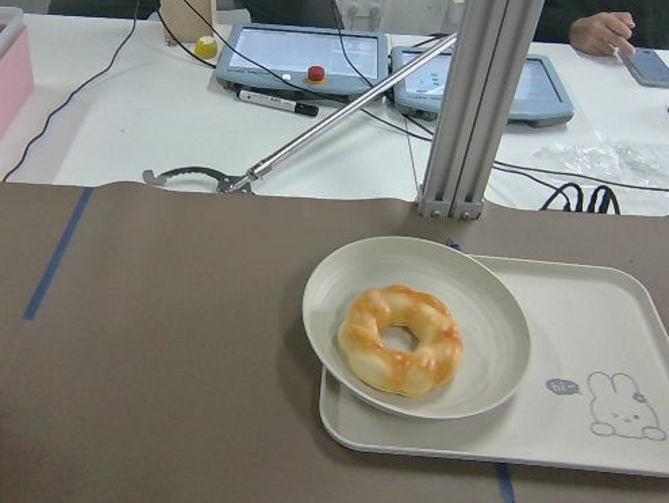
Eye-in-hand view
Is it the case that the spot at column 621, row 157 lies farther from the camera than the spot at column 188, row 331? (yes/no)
Yes
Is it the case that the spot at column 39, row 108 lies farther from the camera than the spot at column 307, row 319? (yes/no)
Yes
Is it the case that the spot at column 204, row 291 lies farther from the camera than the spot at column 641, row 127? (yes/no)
No
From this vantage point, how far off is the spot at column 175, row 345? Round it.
I'd say 54 cm.
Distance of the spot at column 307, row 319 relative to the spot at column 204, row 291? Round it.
Around 12 cm, point to point.
